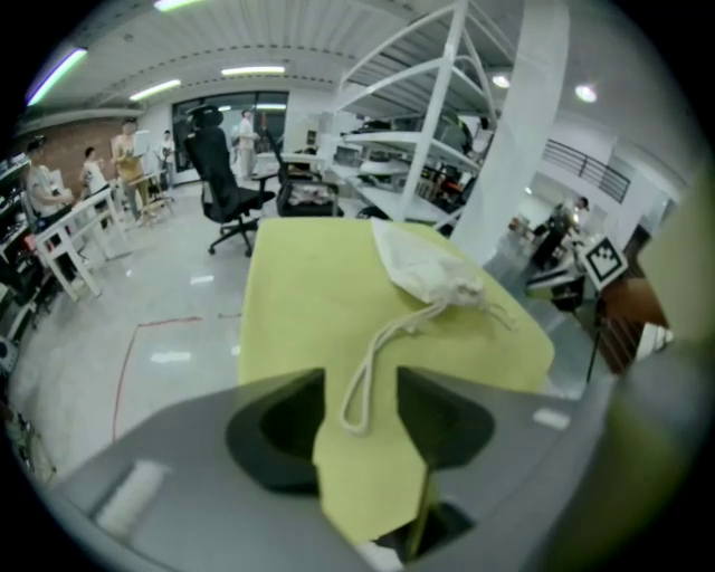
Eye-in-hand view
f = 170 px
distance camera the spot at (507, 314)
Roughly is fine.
roughly 32cm
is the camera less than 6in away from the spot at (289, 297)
nope
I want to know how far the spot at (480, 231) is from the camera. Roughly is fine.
roughly 86cm
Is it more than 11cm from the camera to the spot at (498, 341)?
yep
